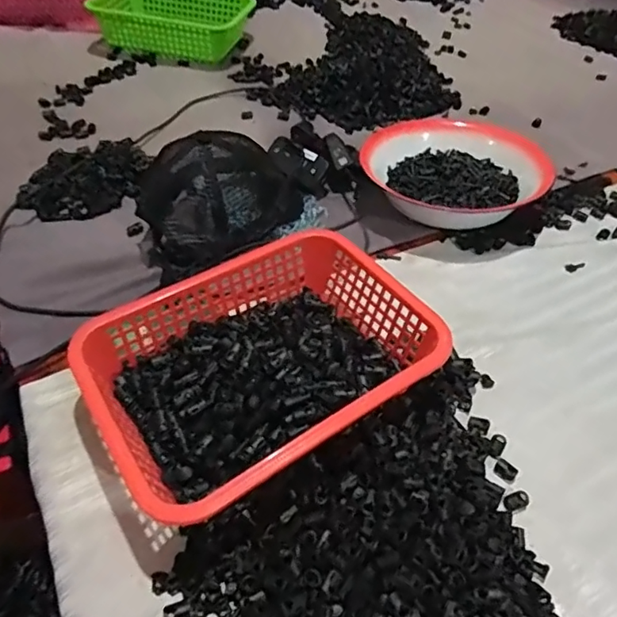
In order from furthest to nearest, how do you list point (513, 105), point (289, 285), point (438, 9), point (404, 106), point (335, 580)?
point (438, 9), point (513, 105), point (404, 106), point (289, 285), point (335, 580)

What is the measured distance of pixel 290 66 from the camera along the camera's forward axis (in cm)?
105.5

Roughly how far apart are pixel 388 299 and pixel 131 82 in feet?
2.33

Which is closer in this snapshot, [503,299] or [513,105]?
[503,299]

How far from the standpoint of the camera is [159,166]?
0.64 m

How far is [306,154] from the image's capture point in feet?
2.51

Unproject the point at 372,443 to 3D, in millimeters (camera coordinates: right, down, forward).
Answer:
(54, 113, 454)

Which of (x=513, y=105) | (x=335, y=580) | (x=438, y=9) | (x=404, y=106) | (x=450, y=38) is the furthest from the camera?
(x=438, y=9)

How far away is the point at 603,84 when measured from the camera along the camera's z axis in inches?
43.70

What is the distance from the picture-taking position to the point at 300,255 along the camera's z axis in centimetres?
59.2

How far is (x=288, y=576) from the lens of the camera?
1.305ft

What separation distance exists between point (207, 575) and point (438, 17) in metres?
1.36

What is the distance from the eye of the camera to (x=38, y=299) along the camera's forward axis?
0.61 metres

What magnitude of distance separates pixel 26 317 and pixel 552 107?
3.207ft

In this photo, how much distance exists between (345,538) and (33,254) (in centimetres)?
48.3

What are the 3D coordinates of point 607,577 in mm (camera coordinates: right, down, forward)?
(241, 217, 435)

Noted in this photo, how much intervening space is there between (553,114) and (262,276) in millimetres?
751

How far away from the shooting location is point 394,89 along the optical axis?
0.94 m

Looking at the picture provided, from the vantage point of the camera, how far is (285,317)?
0.57m

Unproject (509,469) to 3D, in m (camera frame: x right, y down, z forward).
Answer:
(0.182, 0.146, 0.490)

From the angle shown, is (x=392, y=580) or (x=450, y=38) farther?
(x=450, y=38)

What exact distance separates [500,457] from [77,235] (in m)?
0.54

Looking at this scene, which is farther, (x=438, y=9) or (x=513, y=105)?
(x=438, y=9)
